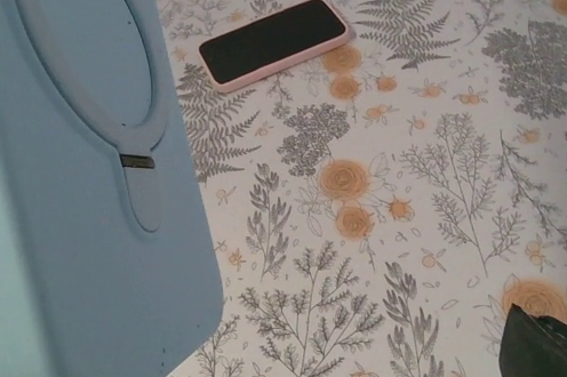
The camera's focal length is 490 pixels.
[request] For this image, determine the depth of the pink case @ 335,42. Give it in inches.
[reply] It's 19.7 inches away.
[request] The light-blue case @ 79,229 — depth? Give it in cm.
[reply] I'd estimate 8.7 centimetres.
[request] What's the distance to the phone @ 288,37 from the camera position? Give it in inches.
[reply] 20.1 inches from the camera.
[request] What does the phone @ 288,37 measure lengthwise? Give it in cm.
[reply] It measures roughly 14.9 centimetres.
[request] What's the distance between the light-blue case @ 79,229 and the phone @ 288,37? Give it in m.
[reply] The distance is about 0.451 metres.
